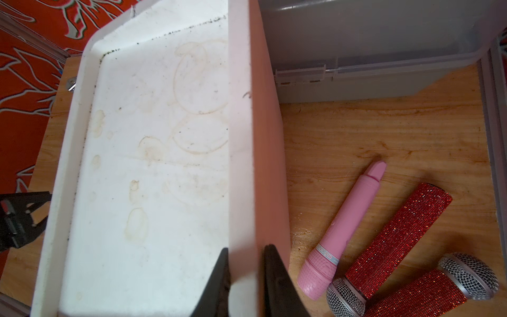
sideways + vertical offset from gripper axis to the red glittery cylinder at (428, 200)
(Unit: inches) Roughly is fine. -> 10 inches right; 3 inches down
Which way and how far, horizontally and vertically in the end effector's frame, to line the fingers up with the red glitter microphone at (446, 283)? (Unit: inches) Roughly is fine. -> 10 inches right; 6 inches down
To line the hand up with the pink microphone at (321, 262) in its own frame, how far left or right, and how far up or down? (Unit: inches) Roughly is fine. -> 4 inches right; 7 inches down
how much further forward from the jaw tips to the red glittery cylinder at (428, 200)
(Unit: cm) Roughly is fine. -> 14 centimetres
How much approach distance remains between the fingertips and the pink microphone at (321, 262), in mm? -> 117 millimetres
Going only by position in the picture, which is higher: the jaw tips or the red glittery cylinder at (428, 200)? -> the red glittery cylinder at (428, 200)
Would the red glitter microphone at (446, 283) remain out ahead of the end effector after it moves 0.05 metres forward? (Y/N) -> Y
